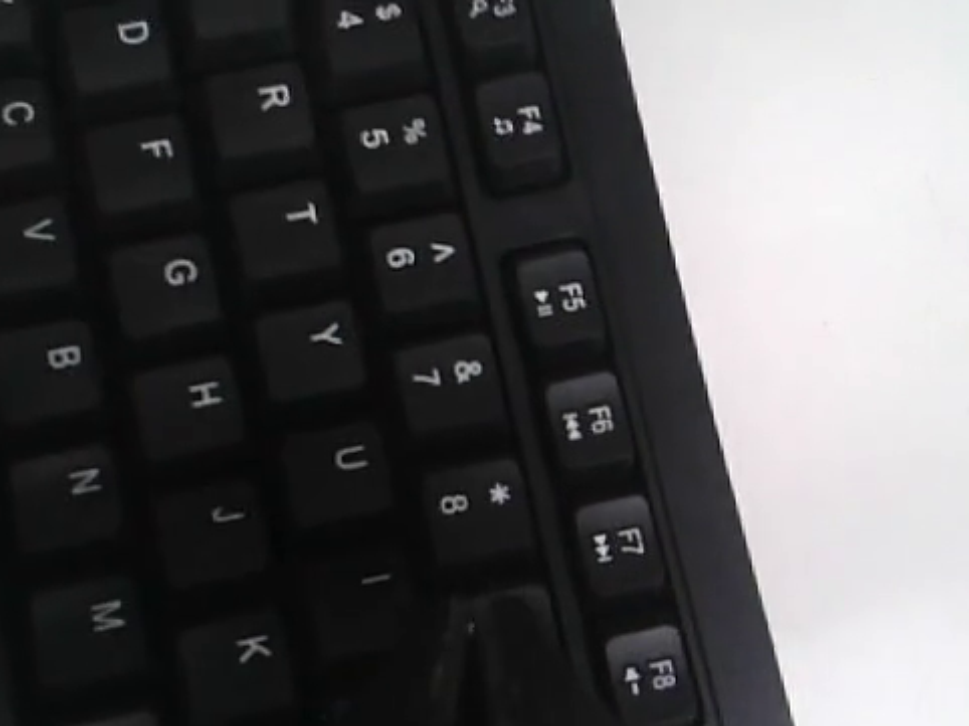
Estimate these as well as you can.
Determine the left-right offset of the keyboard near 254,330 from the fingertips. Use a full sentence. Laterally, the keyboard near 254,330 lies away from the gripper tips by 3.1 centimetres to the left.
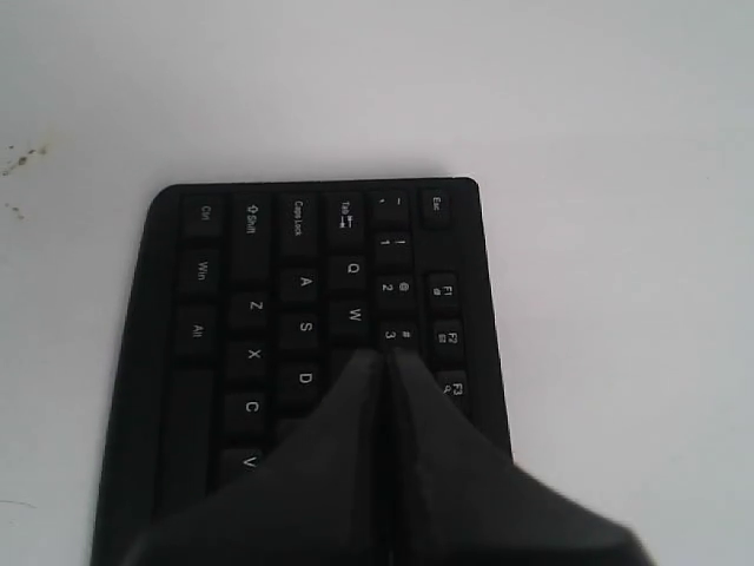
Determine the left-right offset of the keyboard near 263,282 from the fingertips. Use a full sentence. Laterally, the keyboard near 263,282 lies away from the gripper tips by 4.4 centimetres to the left.
